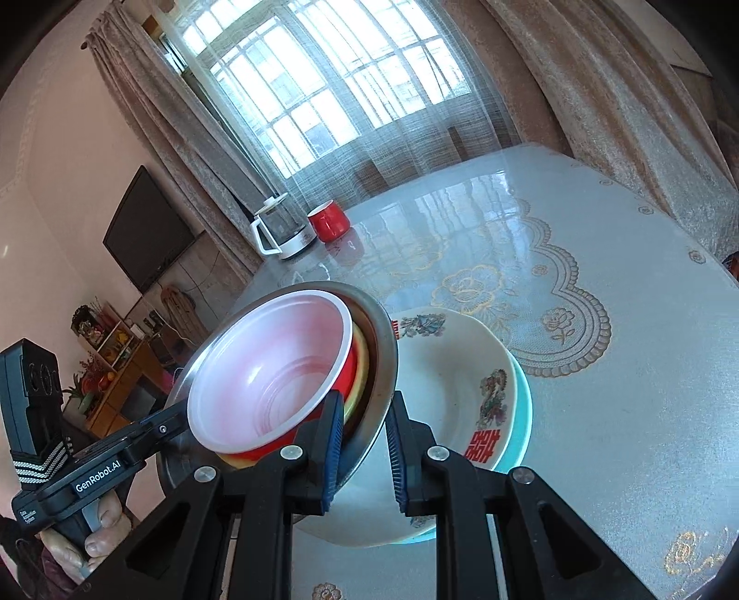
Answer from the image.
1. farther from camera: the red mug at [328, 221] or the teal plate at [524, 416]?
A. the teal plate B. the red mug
B
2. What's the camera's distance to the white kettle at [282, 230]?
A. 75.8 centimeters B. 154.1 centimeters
A
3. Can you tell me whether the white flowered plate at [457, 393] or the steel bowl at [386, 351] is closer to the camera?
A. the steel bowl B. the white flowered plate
A
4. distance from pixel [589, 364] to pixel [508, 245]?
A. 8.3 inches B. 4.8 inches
A
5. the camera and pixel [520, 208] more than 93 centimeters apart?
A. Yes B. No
B
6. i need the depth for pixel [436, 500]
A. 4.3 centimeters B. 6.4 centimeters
B
